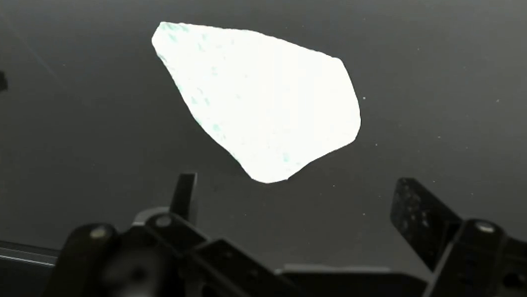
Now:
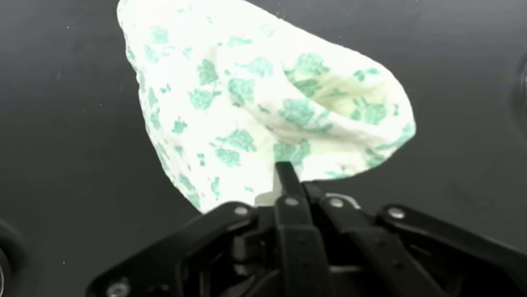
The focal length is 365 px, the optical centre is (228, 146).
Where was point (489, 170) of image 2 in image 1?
out of view
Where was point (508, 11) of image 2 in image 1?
out of view
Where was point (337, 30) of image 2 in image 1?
[472, 188]
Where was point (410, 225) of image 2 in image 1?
on the gripper
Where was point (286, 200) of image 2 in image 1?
on the gripper
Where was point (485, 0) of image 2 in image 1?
out of view
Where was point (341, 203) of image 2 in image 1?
on the gripper
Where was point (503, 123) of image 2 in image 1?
out of view
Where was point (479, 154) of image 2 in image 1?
out of view
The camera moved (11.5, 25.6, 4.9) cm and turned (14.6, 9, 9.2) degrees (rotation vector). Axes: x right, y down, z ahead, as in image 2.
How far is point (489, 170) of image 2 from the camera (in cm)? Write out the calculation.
In image 1: out of view, so can't triangulate
Depth by eye ≈ 44.4 cm
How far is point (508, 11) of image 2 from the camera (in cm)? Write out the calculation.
In image 1: out of view, so can't triangulate
Depth by eye ≈ 43.3 cm
